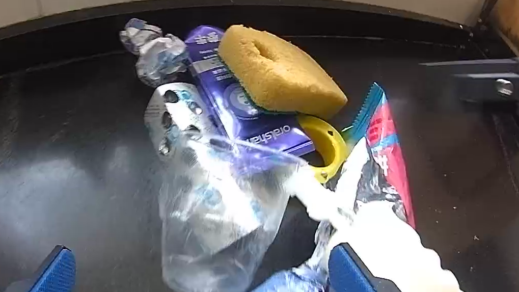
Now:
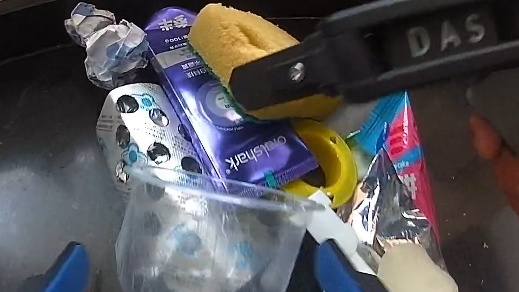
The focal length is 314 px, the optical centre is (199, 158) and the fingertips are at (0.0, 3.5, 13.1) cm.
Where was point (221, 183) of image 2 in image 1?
[238, 157]
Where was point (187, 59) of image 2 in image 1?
[217, 67]
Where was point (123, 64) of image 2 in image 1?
[168, 67]
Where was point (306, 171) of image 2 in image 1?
[305, 153]
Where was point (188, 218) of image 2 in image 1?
[213, 179]
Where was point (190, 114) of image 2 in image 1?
[218, 107]
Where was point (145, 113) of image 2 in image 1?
[184, 104]
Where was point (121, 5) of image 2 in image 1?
[167, 22]
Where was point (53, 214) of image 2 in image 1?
[95, 195]
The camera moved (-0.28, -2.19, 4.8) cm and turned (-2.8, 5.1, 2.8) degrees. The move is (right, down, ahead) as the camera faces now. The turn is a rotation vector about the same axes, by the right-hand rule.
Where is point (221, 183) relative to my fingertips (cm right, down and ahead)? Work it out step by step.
In image 1: (238, 157)
Lens distortion: small
With the camera's turn undone = (238, 157) rotated by (2.8, -5.1, -2.8) degrees = (209, 140)
Disparity in y = 140 - 183 = -43 px
Pixels from centre = 140 - 158 = -18 px
Depth = (focal length × move down - pixels from centre × move ahead) / disparity = (314 × (-2.19) - (-18) × 4.8) / (-43) = (-687.66 - (-86.4)) / (-43) = -601.26 / (-43) = 14.0 cm
Right of the camera = (x - centre x) × depth / focal length = (221 - 199) × 14.0 / 314 = 1.0 cm
Down from the camera = (y - centre y) × depth / focal length = (183 - 158) × 14.0 / 314 = 1.1 cm
Offset = (right, down, depth) - fingertips = (1.0, 1.1, 14.0) - (0.0, 3.5, 13.1) = (1.0, -2.4, 0.9) cm
Between the fingers? no
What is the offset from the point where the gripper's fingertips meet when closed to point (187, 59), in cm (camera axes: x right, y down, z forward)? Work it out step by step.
In image 1: (217, 67)
Lens distortion: small
With the camera's turn undone = (217, 67) rotated by (2.8, -5.1, -2.8) degrees = (184, 50)
Disparity in y = 50 - 59 = -9 px, too small to triangulate
Estimated depth ≈ 17.2 cm
Right of the camera ≈ -0.6 cm
Down from the camera ≈ -5.6 cm
Offset = (right, down, depth) - fingertips = (-0.6, -5.6, 17.2) - (0.0, 3.5, 13.1) = (-0.6, -9.1, 4.1) cm
Between the fingers? no
